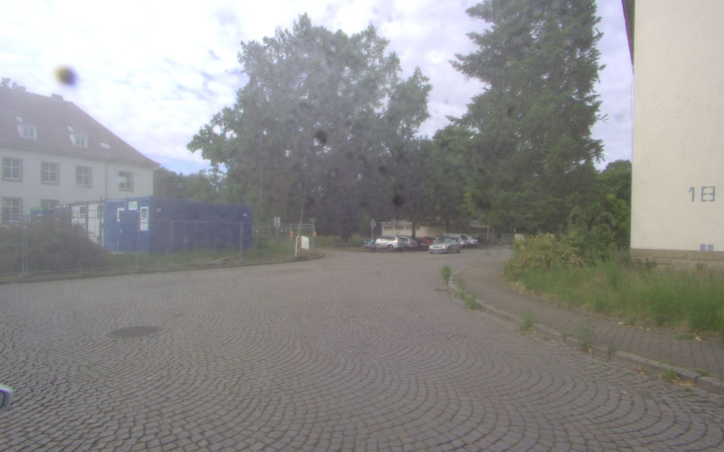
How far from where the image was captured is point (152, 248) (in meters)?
19.2

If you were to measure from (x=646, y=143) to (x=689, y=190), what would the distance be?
6.66 feet

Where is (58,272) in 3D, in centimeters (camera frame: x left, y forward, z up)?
(1081, 1421, -159)

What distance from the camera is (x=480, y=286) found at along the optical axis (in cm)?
1210

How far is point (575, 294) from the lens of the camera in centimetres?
861

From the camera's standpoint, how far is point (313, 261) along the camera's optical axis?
882 inches

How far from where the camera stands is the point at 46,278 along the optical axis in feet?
43.3

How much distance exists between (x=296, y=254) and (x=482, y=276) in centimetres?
1422

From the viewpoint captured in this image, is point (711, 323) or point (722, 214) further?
point (722, 214)

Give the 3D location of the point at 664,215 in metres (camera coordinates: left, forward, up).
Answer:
(-10.32, 13.41, 0.34)

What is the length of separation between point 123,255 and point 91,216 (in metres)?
7.92

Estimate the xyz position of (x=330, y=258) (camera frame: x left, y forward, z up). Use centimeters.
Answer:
(193, 2469, -199)

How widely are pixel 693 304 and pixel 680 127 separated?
897 centimetres

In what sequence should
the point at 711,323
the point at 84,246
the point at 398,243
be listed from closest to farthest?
the point at 711,323 < the point at 84,246 < the point at 398,243

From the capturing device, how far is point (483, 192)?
53.0ft

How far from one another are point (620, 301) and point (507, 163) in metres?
9.86

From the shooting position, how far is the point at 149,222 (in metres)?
19.3

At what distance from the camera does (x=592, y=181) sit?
1774 cm

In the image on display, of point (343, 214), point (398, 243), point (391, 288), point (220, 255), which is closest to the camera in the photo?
point (391, 288)

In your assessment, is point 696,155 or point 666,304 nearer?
point 666,304

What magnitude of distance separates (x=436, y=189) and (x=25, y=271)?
46.3m

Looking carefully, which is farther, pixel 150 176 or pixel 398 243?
pixel 150 176

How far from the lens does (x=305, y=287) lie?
1143cm
